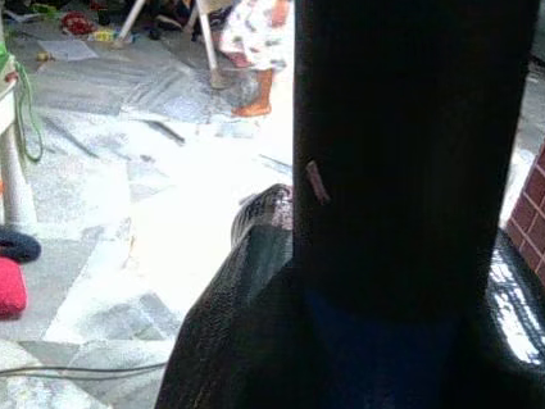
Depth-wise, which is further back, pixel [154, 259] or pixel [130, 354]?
pixel [154, 259]
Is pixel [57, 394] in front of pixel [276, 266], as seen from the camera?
No
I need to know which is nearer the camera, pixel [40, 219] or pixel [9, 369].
pixel [9, 369]
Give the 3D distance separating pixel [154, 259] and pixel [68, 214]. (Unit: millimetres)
297
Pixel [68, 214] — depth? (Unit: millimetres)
1456
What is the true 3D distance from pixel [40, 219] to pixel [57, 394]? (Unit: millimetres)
550
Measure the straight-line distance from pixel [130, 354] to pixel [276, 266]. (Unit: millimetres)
1121
